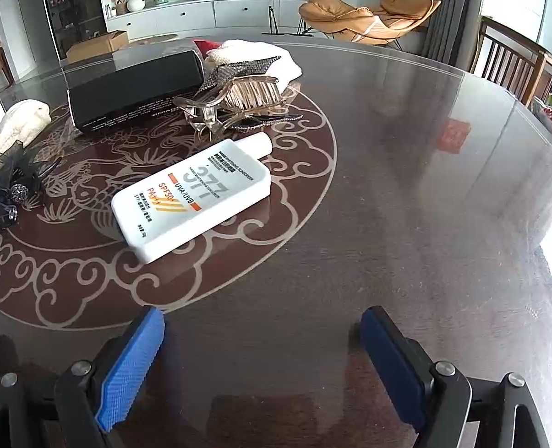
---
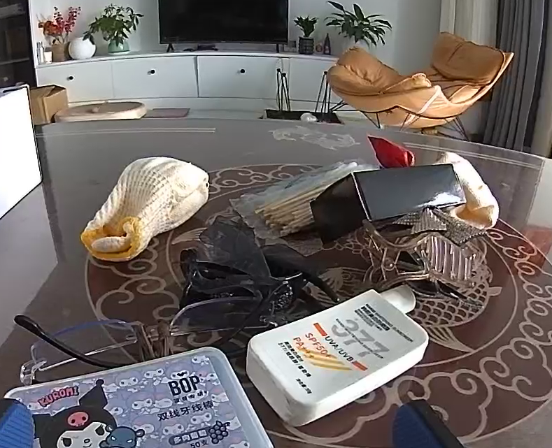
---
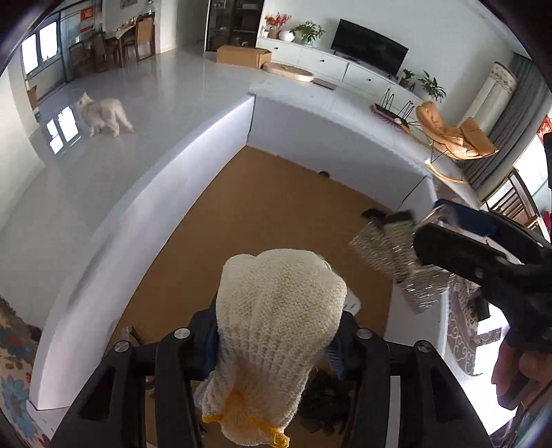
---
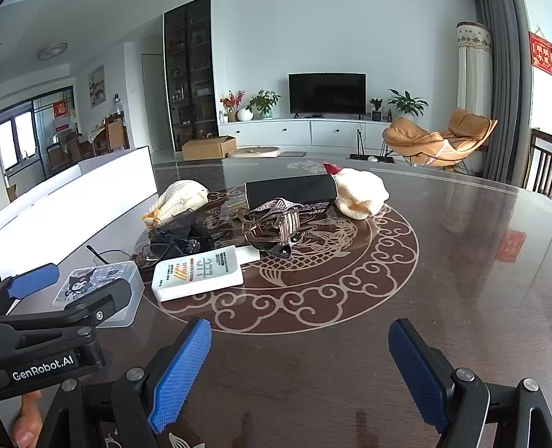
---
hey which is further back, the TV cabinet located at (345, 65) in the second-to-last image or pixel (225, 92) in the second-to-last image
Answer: the TV cabinet located at (345, 65) in the second-to-last image
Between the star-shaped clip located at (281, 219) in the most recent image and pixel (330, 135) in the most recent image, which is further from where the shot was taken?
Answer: pixel (330, 135) in the most recent image
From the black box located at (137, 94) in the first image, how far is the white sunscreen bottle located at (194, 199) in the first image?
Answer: about 4 inches
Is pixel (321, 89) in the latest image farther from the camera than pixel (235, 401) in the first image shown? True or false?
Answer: true
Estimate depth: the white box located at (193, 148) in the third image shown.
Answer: about 8 inches
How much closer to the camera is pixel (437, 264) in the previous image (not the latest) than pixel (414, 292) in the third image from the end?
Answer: 7 inches
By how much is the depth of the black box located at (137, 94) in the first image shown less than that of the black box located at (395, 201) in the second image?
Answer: 4 inches
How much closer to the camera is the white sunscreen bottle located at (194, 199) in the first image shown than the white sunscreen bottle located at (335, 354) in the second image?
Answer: 2 inches
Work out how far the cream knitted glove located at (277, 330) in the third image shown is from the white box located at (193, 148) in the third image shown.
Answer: about 8 inches
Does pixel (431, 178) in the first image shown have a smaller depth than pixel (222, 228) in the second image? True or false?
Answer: true
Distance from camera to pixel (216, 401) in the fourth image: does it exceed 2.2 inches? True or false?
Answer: true
